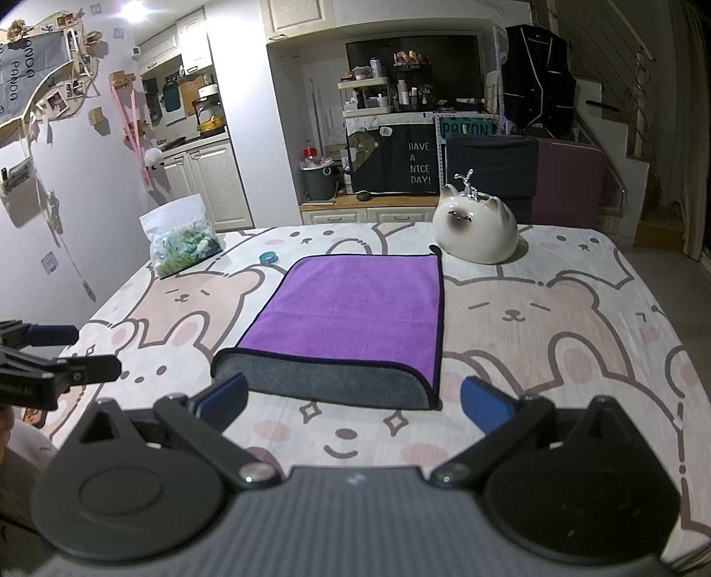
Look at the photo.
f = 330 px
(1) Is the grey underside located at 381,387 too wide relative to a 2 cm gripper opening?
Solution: Yes
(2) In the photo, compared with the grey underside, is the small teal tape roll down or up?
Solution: Up
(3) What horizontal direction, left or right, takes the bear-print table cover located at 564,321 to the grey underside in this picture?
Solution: Left
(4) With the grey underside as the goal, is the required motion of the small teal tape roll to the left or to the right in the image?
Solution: Right
